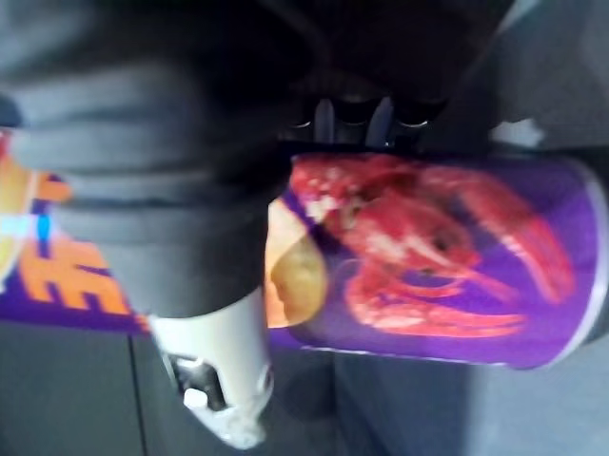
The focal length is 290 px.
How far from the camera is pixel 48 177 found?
8.0cm

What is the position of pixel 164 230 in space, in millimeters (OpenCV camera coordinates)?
(-24, -1, 51)

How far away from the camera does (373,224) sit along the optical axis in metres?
0.082

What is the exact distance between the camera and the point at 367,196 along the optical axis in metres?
0.082

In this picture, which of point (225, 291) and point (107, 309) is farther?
point (107, 309)

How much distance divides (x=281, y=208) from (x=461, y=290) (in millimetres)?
58

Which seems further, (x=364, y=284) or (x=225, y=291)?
(x=364, y=284)

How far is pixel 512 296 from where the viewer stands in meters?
0.084

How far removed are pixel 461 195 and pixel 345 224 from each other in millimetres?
34

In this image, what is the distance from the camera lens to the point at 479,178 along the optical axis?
0.278 ft

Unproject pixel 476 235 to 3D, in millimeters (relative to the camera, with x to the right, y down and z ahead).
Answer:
(51, -1, 82)

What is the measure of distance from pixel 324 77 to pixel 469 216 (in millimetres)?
59

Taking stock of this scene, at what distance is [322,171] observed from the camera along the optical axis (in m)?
0.084

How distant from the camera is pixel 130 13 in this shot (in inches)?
1.51

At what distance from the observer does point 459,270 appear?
0.274 feet

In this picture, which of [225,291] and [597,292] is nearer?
[225,291]

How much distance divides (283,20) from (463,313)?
0.289ft

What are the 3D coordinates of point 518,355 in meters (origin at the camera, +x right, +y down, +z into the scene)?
(0.072, 0.038, 0.093)

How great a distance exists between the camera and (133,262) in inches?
2.21

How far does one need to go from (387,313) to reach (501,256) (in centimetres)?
3.6

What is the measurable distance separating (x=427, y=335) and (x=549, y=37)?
130 millimetres
